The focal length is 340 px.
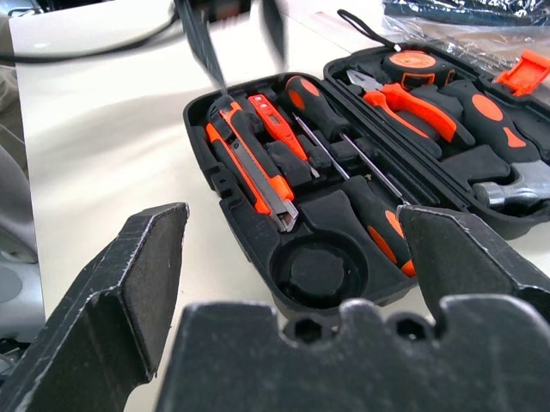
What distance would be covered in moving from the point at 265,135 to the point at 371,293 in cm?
17.2

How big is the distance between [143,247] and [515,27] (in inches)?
19.54

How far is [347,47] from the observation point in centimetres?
43.7

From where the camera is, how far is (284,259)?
8.56 inches

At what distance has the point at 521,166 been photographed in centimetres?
25.4

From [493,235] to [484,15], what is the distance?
0.459 m

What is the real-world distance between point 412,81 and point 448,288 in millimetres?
313

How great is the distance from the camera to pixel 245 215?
238 millimetres

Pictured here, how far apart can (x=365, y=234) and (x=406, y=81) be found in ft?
0.655

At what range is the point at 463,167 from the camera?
25.4 centimetres

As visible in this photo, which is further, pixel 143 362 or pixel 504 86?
pixel 504 86

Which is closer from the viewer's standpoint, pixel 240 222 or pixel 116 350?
pixel 116 350

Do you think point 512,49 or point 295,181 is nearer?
point 295,181

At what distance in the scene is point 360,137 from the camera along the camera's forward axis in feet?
0.942

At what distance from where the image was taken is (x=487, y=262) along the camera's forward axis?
0.064m

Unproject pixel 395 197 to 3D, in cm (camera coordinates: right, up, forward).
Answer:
(9.0, 0.4, 24.6)

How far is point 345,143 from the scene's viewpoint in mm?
280

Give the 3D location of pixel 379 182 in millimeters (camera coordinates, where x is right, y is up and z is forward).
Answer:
(82, 16, 258)

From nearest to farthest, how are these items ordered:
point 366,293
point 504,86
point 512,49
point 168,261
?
point 168,261 < point 366,293 < point 504,86 < point 512,49

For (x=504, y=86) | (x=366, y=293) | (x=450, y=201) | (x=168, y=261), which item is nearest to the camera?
(x=168, y=261)

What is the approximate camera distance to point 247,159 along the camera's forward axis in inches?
10.50

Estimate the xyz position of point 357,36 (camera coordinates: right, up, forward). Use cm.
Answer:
(11.6, 22.5, 45.5)

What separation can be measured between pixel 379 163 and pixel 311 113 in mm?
78
